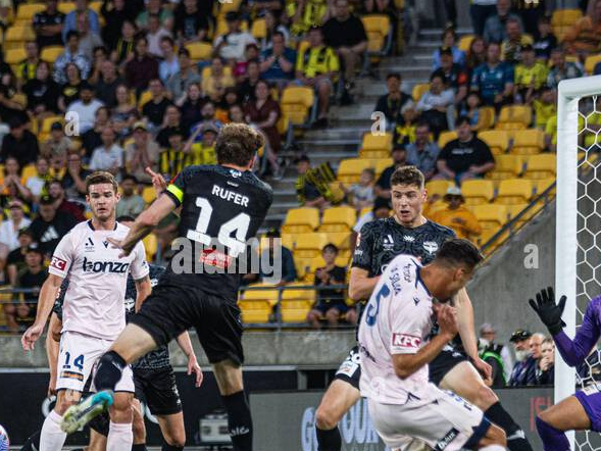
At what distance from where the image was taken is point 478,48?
24823mm

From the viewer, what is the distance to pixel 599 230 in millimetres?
20240

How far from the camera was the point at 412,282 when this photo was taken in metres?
9.75

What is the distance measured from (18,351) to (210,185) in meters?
13.5

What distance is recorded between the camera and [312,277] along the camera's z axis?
2371 cm

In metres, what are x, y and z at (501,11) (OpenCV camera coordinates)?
(2.81, -2.99, 25.08)

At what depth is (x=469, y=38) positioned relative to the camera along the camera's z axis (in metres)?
25.2

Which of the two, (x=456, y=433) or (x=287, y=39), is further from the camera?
(x=287, y=39)

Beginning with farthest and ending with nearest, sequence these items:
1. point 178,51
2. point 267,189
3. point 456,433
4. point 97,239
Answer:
point 178,51
point 97,239
point 267,189
point 456,433

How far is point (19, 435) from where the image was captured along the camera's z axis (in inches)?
904

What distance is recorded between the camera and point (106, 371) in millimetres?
10549

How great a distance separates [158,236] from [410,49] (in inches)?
247

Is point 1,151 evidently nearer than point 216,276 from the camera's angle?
No

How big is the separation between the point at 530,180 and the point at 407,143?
77.6 inches

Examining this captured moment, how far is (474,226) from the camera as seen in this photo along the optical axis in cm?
2223

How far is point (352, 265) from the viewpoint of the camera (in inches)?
473

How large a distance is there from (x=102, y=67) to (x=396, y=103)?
190 inches

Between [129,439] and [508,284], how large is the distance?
1050 cm

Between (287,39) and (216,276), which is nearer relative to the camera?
(216,276)

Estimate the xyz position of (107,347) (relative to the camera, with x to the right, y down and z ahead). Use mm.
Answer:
(-1467, 927, 13383)

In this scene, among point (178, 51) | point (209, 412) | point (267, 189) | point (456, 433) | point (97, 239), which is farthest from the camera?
point (178, 51)

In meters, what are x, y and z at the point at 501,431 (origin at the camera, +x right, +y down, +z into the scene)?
(1.12, 1.15, 9.88)

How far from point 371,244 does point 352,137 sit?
13990mm
